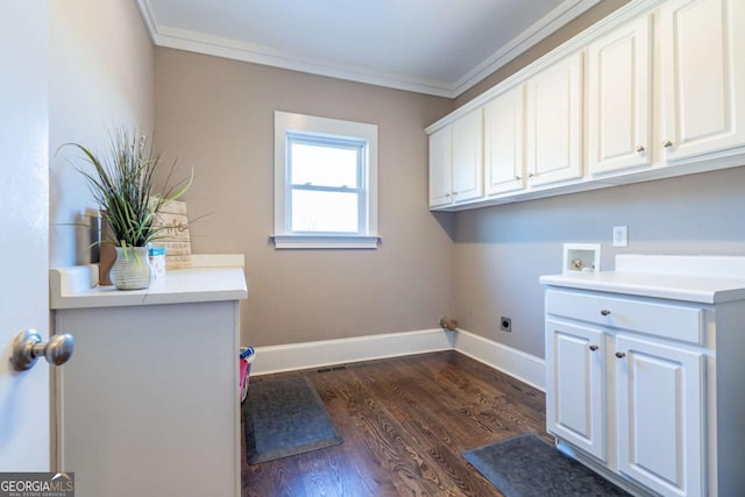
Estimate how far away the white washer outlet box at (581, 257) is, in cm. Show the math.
Edge pixels: (562, 257), (601, 257)
Real size ≈ 24.6 cm
Size in the image = 601 − 562 = 39 px
Focal length ≈ 340 px
Distance from the camera = focal length × real size ÷ size in the image = 340 × 24.6 ÷ 39 = 214.5 cm
